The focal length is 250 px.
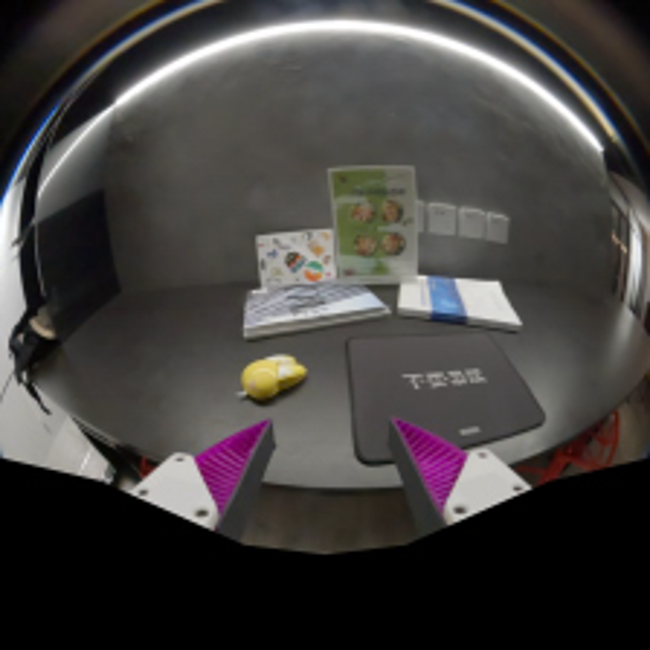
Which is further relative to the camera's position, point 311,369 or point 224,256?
point 224,256

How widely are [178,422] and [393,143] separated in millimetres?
781

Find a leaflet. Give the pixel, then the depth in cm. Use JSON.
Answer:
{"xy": [303, 265], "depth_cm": 69.1}

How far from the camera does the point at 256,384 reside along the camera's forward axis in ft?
1.05

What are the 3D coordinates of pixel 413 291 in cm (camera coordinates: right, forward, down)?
(21.4, 59.0, -7.9)

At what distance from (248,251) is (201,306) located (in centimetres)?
22.0

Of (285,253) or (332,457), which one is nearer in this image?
(332,457)

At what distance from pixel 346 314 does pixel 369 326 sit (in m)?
0.05

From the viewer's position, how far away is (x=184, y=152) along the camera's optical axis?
1.833 feet

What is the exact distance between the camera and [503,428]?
0.25 metres

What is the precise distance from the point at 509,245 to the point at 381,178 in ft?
1.61

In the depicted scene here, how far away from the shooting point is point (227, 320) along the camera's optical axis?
0.55 meters

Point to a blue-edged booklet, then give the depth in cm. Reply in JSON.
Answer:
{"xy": [457, 300], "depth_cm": 54.3}

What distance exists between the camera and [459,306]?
51.7 cm

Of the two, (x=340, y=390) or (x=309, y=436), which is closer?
(x=309, y=436)

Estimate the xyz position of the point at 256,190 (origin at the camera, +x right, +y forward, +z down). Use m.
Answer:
(-0.195, 0.631, -0.381)

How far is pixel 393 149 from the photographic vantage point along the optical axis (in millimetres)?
551

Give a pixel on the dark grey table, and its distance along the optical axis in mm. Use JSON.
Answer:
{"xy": [175, 355], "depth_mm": 429}

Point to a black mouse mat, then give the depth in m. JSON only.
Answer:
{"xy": [442, 390], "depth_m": 0.329}

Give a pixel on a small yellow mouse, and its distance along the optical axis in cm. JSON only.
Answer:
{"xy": [274, 378], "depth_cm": 32.9}

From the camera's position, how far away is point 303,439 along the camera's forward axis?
0.28 metres

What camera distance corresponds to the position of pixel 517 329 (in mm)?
447
